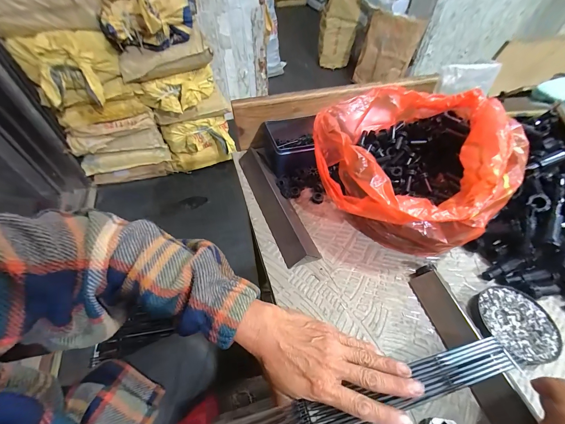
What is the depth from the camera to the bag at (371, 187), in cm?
38.2
